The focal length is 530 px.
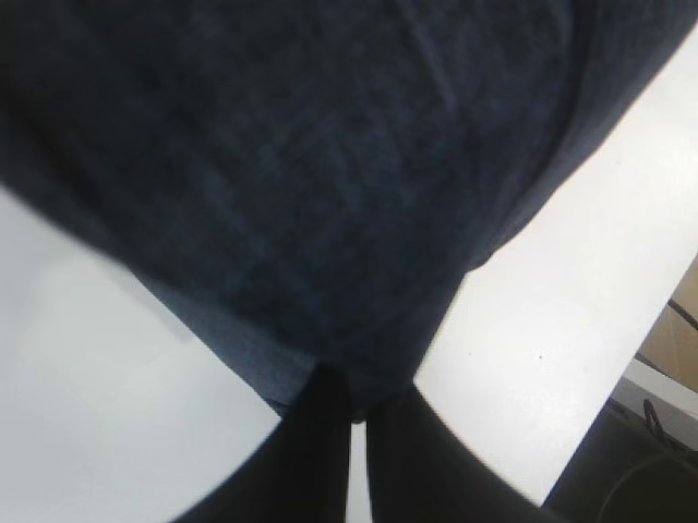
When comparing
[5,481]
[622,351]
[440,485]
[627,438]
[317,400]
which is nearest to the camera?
[440,485]

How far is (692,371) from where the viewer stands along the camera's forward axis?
1.034 meters

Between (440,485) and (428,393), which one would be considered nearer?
(440,485)

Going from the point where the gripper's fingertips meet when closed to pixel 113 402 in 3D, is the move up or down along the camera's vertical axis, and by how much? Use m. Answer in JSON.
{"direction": "down", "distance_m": 0.036}

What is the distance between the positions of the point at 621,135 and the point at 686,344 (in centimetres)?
93.7

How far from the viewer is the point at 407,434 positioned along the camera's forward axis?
0.268 ft

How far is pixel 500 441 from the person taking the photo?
0.864 ft

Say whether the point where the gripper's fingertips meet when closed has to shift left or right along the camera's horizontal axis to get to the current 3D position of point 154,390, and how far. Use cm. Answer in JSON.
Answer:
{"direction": "left", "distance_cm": 8.6}

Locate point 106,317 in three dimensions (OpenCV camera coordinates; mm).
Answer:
(-104, 31, 230)

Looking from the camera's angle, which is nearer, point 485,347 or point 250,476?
point 250,476

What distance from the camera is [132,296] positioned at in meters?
0.233

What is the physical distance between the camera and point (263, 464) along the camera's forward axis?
75 mm

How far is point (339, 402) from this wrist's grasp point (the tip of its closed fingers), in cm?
2.9

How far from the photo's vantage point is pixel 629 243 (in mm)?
281

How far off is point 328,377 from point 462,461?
32 millimetres

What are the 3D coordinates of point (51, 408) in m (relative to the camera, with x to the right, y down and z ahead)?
(-0.124, 0.068, 0.225)

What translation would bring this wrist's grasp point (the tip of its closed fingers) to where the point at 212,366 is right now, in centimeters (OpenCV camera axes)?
(-6.3, 2.2, 11.7)

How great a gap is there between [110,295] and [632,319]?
253mm

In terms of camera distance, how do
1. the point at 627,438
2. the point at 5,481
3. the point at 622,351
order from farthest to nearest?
1. the point at 627,438
2. the point at 622,351
3. the point at 5,481

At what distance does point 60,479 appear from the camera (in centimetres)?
22.5

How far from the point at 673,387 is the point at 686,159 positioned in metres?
0.501

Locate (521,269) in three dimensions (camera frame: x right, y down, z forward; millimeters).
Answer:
(86, 13, 268)

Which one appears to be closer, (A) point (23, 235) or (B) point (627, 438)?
(A) point (23, 235)

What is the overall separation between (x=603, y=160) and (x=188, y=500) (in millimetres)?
257

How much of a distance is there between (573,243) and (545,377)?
0.226ft

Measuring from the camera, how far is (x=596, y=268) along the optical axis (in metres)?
0.276

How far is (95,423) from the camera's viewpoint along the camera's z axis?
22.8cm
